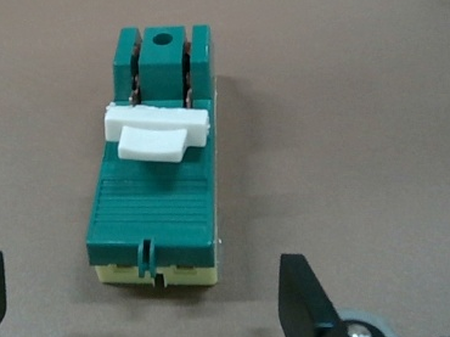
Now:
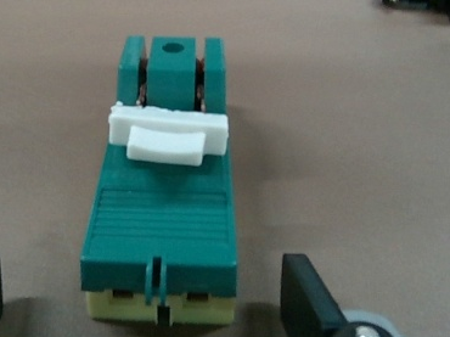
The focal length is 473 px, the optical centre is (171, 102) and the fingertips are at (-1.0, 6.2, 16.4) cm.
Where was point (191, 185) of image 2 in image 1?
[177, 173]
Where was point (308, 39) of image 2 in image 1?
out of view
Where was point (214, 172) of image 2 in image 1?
[199, 159]
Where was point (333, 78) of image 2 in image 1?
[327, 39]
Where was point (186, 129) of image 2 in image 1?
[170, 127]
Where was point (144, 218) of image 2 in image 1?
[137, 205]
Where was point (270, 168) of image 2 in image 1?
[258, 139]
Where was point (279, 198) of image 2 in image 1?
[264, 169]
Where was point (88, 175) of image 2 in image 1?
[97, 155]
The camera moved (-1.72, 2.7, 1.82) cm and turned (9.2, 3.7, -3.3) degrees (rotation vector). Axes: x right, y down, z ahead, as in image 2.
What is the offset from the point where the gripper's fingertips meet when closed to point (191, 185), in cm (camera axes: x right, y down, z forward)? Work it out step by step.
Same point in image 1: (177, 173)
Lens distortion: small
Without the rotation = (177, 173) rotated by (-9.2, -3.7, 3.3) degrees = (140, 253)
Disparity in y = 253 − 185 = 68 px
Pixels from centre = 253 − 102 = 151 px
Depth = (focal length × move down − pixels from centre × move ahead) ÷ disparity = (473 × 2.7 − 151 × 1.82) ÷ 68 = (1277.1 − 274.82) ÷ 68 = 1002.28 ÷ 68 = 14.7 cm
Right of the camera = (x − centre x) × depth ÷ focal length = (191 − 171) × 14.7 ÷ 473 = 0.6 cm
Down from the camera = (y − centre y) × depth ÷ focal length = (185 − 102) × 14.7 ÷ 473 = 2.6 cm
Offset = (right, down, depth) − fingertips = (0.6, 2.6, 14.7) − (-1.0, 6.2, 16.4) = (1.6, -3.6, -1.7) cm
Would closing now pinch that exact spot? no
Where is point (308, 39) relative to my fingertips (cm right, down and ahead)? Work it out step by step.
Same point in image 1: out of view, so can't triangulate
Depth ≈ 30.1 cm
Right of the camera = (x − centre x) × depth ÷ focal length = (308 − 171) × 30.1 ÷ 473 = 8.7 cm
Down from the camera = (y − centre y) × depth ÷ focal length = (39 − 102) × 30.1 ÷ 473 = -4.0 cm
Offset = (right, down, depth) − fingertips = (8.7, -4.0, 30.1) − (-1.0, 6.2, 16.4) = (9.7, -10.2, 13.7) cm
Would closing now pinch that exact spot? no
